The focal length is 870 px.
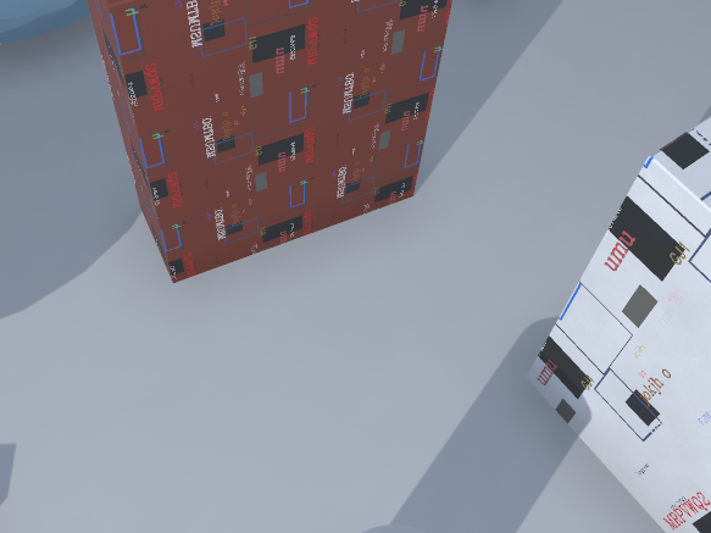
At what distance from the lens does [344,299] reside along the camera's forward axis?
0.516 metres

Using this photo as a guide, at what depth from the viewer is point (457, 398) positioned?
48.7cm

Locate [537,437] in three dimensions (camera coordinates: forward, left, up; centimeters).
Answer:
(47.8, -10.1, -9.5)

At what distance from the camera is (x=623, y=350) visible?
0.401 meters

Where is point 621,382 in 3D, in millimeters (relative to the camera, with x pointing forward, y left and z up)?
(416, -129, -56)

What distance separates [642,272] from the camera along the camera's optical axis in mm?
361

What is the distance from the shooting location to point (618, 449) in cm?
45.0

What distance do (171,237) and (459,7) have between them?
0.311 metres

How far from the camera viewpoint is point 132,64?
362mm

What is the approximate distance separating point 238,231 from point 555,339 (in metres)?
0.188

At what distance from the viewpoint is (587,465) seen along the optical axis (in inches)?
18.55

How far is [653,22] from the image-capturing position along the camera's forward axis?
0.659 meters

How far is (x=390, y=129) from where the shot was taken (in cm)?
48.6

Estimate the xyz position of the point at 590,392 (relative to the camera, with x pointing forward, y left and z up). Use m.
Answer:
(0.444, -0.121, -0.065)

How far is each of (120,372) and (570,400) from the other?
0.248 metres
